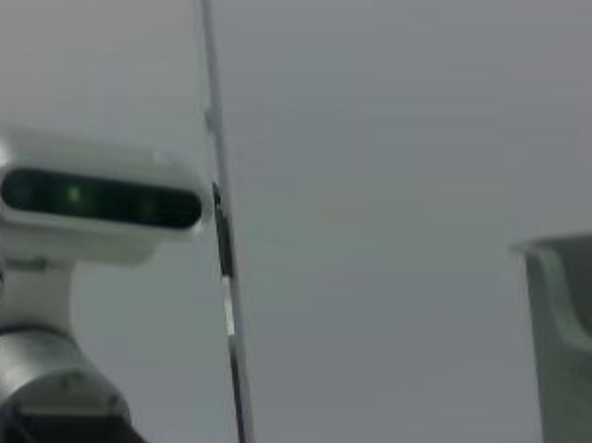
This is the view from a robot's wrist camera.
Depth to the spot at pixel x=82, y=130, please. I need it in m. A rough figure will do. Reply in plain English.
Looking through the camera, the spot at pixel x=82, y=130 is about 0.81 m away.
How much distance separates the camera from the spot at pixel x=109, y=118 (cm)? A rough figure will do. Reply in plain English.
The spot at pixel x=109, y=118 appears at a camera distance of 81 cm.
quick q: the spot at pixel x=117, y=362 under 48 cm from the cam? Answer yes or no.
no
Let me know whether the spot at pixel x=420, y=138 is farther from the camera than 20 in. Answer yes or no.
yes
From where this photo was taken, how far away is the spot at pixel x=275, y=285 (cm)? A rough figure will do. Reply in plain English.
Seen from the camera, the spot at pixel x=275, y=285 lies at a depth of 85 cm.
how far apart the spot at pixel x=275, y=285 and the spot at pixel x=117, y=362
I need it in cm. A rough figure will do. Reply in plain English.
The vector from the spot at pixel x=275, y=285 to the spot at pixel x=117, y=362 has a length of 13 cm.
